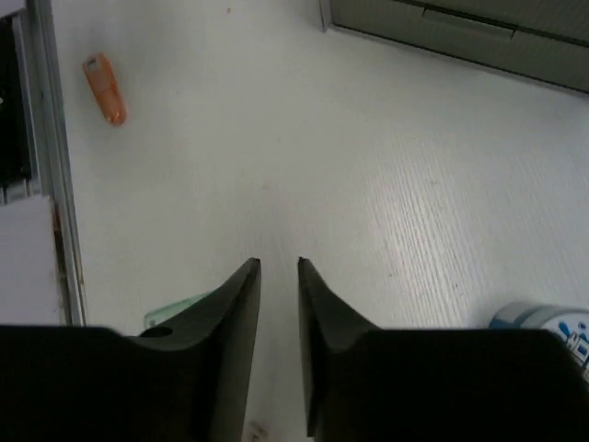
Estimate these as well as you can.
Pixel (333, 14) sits 33 cm from the camera.
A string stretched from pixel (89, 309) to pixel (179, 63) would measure 27 cm.
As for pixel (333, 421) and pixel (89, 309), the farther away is pixel (89, 309).
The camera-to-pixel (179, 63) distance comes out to 38 cm.
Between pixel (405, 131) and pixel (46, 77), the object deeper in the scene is pixel (46, 77).
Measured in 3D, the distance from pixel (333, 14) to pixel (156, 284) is 31 cm.
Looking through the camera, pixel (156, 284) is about 35 cm away.
